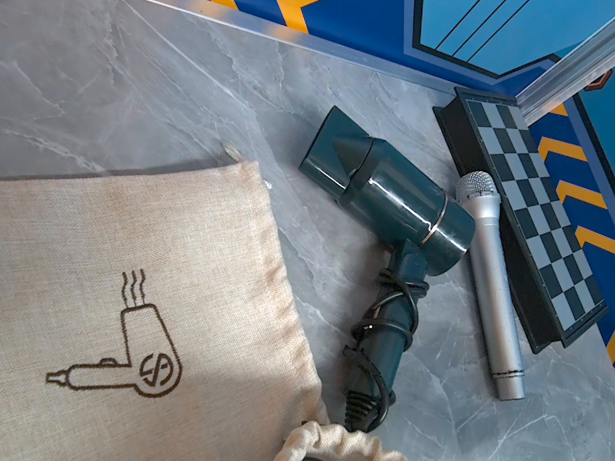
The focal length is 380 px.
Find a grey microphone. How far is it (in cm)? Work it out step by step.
Position in the image: (477, 193)
Endpoints: (473, 172), (518, 399)
Apparent span = √((518 − 473)² + (399 − 172)²) = 231 px
True span ≈ 23.1 cm
Distance from the camera = focal length × true span / apparent span = 380 × 23.1 / 231 = 38.0 cm
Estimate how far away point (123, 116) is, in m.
0.258
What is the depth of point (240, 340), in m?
0.256
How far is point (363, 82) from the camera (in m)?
0.425
